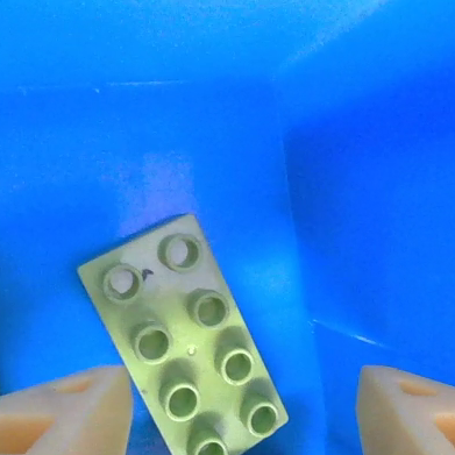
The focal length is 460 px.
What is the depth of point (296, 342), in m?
0.133
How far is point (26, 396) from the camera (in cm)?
7.5
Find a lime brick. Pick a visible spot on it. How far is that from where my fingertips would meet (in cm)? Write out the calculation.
Where the fingertips would meet: pixel (243, 391), depth ≈ 9.3 cm
Lime brick: pixel (185, 346), depth ≈ 11.2 cm
Ahead = object depth − fingertip depth = 11.2 − 9.3 = 1.9 cm
Right of the fingertips ≈ -1.4 cm
Down from the fingertips ≈ -0.4 cm
Straight-line distance = √(ahead² + right² + down²) = √(1.9² + (-1.4)² + (-0.4)²) = 2.4 cm
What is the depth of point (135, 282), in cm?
10.8
